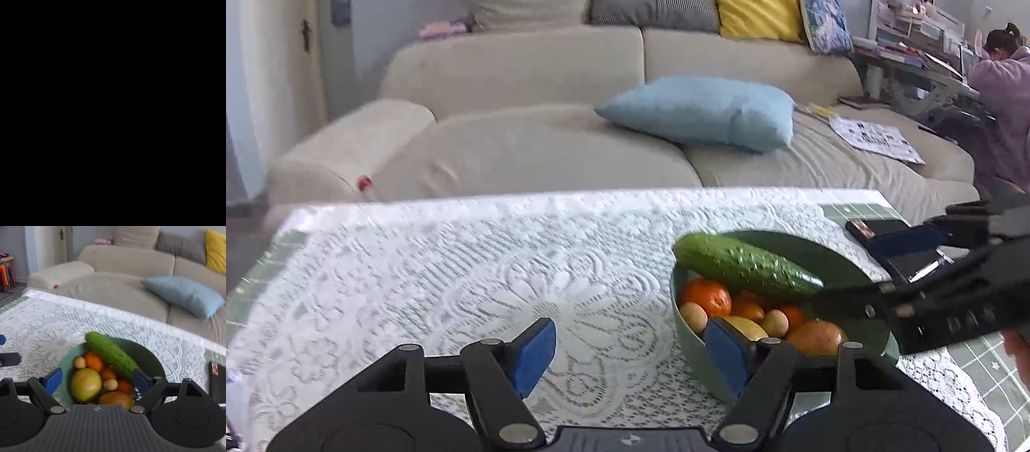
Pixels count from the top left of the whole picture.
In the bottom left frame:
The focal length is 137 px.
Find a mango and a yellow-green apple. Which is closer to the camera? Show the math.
Mango: pixel (115, 399), depth: about 21.3 cm
Yellow-green apple: pixel (86, 383), depth: about 23.8 cm
Comparison: 21.3 < 23.8
Closer: mango
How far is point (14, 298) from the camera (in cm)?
189.3
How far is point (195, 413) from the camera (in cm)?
4.2
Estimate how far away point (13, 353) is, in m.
0.16
